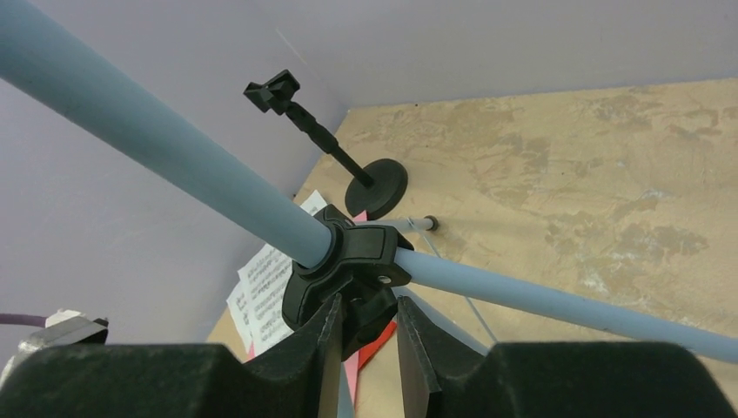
jaw tip to the black clamp at (348,252) distance - 1in
